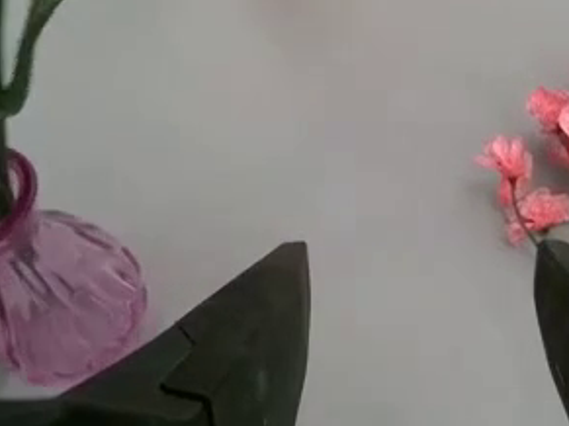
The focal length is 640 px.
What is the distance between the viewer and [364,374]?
0.266 metres

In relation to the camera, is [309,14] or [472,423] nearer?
[472,423]

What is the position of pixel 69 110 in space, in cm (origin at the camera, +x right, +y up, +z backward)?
(-11.3, 5.6, -35.1)

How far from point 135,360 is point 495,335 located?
0.229 m

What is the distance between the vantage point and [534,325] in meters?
0.268

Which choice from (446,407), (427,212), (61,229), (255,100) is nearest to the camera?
(61,229)

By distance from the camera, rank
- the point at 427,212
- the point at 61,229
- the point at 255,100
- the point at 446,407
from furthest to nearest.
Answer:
the point at 255,100 > the point at 427,212 > the point at 446,407 > the point at 61,229

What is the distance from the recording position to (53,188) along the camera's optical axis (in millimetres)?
327

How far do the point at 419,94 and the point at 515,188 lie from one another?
0.262 feet

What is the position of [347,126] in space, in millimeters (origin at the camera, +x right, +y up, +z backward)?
(34, 46, -330)

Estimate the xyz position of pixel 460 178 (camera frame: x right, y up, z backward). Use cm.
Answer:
(8.8, 1.7, -30.7)

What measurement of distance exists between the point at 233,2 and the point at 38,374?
241mm

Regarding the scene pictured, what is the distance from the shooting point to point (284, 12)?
375 mm

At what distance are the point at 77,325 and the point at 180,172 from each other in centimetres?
11.3

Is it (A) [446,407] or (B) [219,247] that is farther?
(B) [219,247]

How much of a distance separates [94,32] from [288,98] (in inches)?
4.99

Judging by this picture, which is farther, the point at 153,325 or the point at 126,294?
the point at 153,325

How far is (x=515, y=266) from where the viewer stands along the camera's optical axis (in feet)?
0.924

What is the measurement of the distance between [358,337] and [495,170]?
0.106 m

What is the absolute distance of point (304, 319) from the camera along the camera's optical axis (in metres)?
0.095

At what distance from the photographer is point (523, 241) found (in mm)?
287

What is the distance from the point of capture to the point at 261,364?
0.074 meters

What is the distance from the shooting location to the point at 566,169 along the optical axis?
0.302 meters
